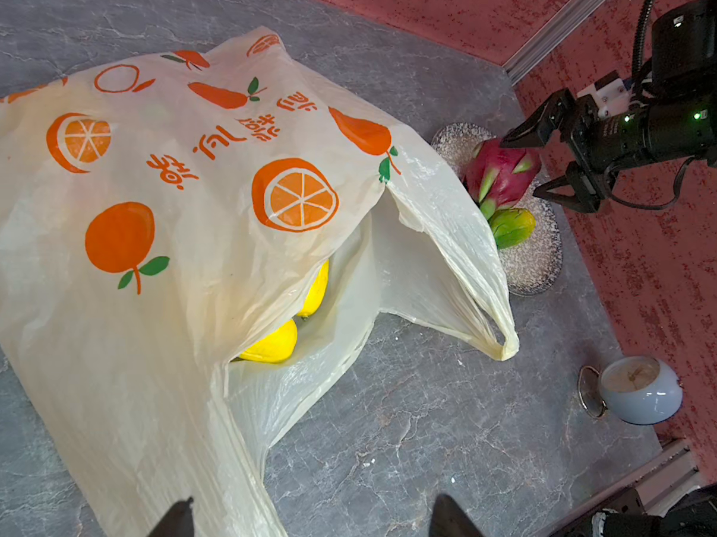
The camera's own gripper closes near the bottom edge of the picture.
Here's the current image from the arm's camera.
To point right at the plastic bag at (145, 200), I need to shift 9.7 cm to the left and 2.7 cm up.
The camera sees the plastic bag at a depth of 23.4 cm.
